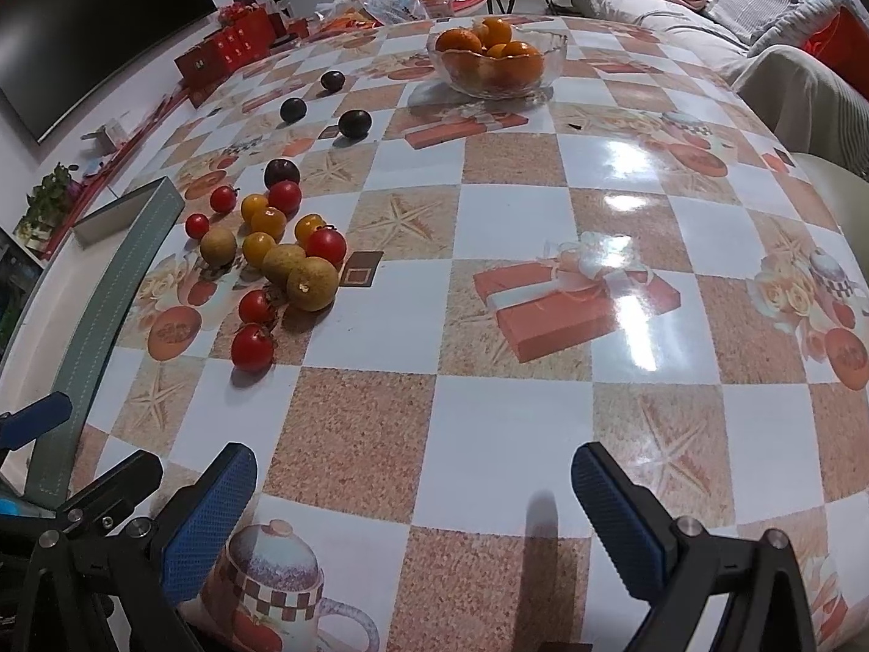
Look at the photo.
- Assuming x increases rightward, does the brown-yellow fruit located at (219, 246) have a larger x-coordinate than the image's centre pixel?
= no
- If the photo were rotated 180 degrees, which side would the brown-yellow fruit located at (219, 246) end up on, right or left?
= right
